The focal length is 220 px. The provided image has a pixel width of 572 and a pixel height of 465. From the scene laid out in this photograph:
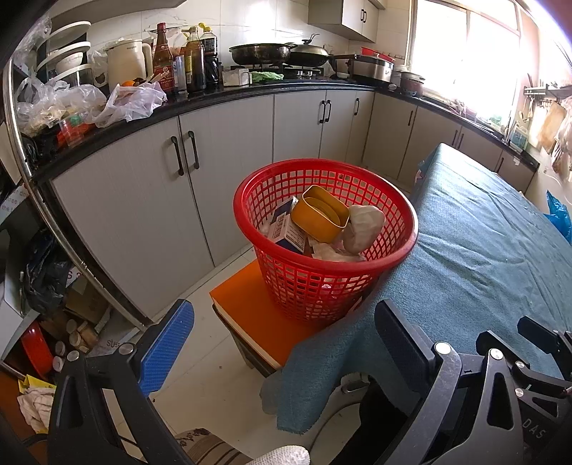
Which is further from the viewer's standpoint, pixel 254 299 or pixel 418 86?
pixel 418 86

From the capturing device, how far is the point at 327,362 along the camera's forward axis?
154 millimetres

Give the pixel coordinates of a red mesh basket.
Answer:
(324,200)

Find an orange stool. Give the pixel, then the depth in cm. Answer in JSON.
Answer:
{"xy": [247, 315], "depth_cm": 32.1}

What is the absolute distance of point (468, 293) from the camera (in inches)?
6.00

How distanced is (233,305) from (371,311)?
0.787 feet

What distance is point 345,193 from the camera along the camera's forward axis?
319 millimetres

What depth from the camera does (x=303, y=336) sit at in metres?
0.300

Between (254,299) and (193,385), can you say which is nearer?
(254,299)

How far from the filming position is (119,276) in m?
0.560

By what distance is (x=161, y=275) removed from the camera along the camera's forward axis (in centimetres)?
71.4

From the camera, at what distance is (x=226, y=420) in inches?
22.11

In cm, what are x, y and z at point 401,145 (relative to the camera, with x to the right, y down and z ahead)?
(91.4, -72.2, 143.7)

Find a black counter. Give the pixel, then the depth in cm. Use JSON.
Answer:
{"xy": [250, 92], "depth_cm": 61.2}

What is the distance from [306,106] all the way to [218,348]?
1.099 metres

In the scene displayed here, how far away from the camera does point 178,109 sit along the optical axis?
1.533 feet

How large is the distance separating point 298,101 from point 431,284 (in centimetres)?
90.6

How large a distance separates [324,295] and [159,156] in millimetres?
559

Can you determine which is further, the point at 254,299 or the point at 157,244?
the point at 157,244

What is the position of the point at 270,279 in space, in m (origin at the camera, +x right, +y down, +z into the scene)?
(-0.016, 0.049, 0.254)
